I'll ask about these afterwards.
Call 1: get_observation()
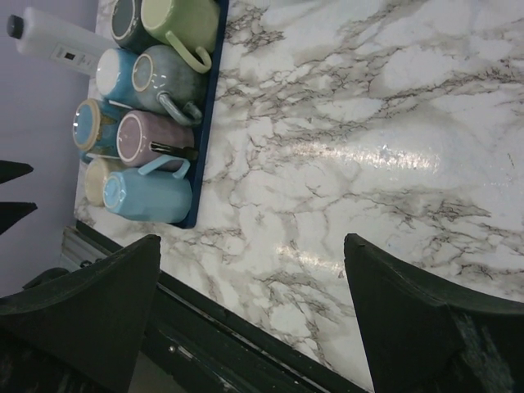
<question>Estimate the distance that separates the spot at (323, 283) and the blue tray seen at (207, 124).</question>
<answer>around 28.5 cm</answer>
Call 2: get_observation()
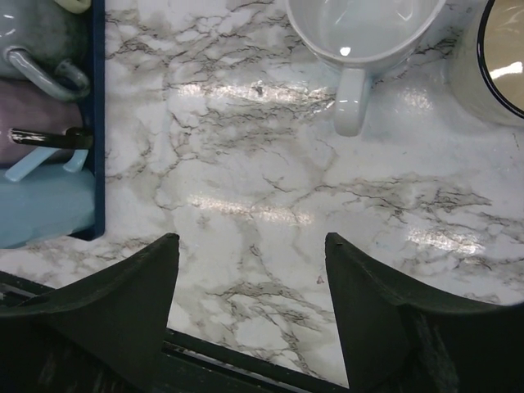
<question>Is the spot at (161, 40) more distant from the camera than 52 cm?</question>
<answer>no</answer>
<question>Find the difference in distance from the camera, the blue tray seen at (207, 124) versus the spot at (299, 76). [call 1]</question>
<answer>around 9.0 cm</answer>
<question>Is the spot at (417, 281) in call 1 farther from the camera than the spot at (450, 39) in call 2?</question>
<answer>no</answer>
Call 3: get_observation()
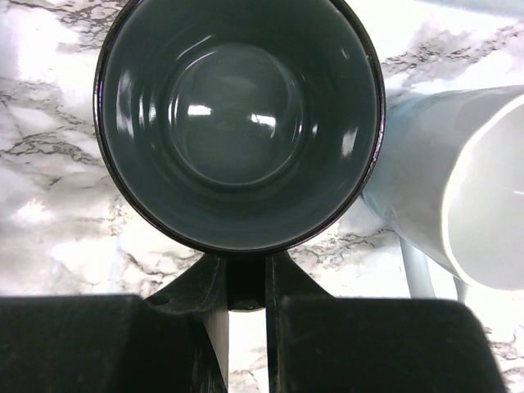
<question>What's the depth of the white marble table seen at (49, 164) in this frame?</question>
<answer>around 17.8 cm</answer>
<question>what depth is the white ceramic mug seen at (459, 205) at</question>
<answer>around 20.5 cm</answer>
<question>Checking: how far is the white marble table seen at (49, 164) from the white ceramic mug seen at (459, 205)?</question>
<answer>around 24.8 cm</answer>
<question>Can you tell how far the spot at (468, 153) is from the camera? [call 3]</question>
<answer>around 11.5 cm</answer>
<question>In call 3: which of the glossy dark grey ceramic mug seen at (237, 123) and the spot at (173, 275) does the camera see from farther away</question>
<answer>the spot at (173, 275)</answer>
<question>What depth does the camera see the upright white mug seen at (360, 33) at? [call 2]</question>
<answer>around 25.0 cm</answer>
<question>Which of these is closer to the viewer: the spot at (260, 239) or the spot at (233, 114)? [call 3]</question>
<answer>the spot at (260, 239)</answer>
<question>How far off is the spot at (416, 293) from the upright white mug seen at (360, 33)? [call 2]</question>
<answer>around 23.3 cm</answer>
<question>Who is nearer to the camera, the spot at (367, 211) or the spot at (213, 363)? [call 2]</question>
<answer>the spot at (367, 211)</answer>
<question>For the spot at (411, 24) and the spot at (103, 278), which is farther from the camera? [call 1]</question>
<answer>the spot at (411, 24)</answer>
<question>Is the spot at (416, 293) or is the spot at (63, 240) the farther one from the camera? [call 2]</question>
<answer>the spot at (63, 240)</answer>
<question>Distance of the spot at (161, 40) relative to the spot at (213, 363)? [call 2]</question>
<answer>around 35.0 cm</answer>
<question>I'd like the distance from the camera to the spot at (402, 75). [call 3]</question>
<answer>around 19.4 cm</answer>
